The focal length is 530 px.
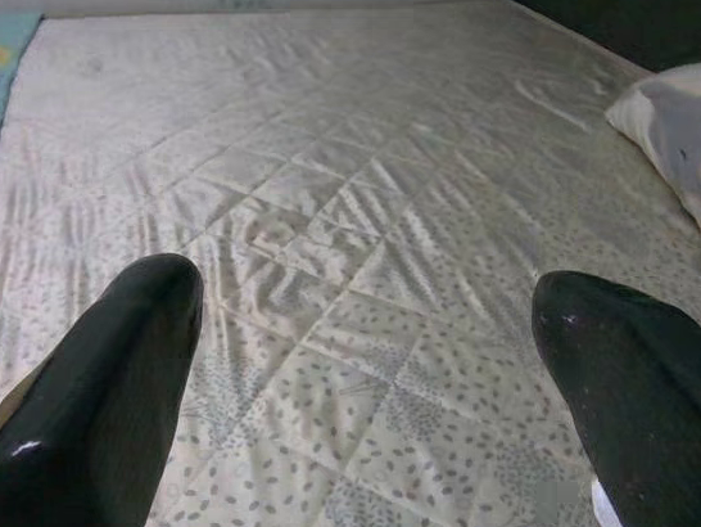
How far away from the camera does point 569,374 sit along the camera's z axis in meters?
0.091

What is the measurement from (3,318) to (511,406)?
47.3 cm

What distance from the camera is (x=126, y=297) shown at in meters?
0.078

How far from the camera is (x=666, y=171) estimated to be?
0.739 metres

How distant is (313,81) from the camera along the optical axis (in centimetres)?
93.8

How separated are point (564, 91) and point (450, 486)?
840 millimetres

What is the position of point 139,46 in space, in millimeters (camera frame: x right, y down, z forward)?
(-415, -425, 1006)

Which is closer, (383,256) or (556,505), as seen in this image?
(556,505)

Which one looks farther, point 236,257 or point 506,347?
point 236,257

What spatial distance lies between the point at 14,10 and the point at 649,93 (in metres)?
1.238

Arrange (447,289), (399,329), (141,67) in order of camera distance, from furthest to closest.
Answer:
(141,67)
(447,289)
(399,329)

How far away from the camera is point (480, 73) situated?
1.026 meters

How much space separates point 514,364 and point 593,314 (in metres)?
0.430

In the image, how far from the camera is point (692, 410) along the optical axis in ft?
0.204

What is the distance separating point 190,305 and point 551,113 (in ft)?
3.096

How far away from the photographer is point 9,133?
735 mm

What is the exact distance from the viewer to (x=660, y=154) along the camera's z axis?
75.3 centimetres

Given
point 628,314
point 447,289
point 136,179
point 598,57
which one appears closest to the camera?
point 628,314

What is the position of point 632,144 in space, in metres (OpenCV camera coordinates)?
(0.454, -0.191, 0.849)

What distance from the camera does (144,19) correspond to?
1.124 metres

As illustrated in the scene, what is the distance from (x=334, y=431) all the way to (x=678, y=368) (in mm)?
381

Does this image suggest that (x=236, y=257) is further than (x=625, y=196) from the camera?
No

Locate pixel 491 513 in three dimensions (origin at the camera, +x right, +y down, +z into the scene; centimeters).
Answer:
(10.2, 18.1, 38.3)
